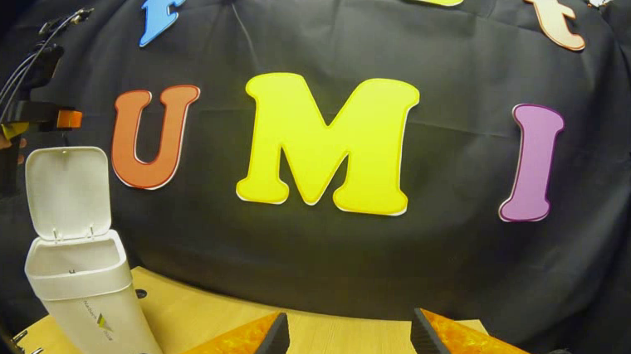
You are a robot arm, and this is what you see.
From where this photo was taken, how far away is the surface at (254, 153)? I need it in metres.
It's about 0.549 metres away.
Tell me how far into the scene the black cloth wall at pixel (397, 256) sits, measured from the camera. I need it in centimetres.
Looks like 53.7 centimetres.
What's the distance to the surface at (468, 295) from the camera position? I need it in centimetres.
I'd estimate 52.4 centimetres.
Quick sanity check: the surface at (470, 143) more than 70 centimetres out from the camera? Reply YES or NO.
NO
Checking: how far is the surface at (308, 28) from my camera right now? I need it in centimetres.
Depth: 50.6 centimetres.
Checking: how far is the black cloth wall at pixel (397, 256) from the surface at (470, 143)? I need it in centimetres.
32.1 centimetres
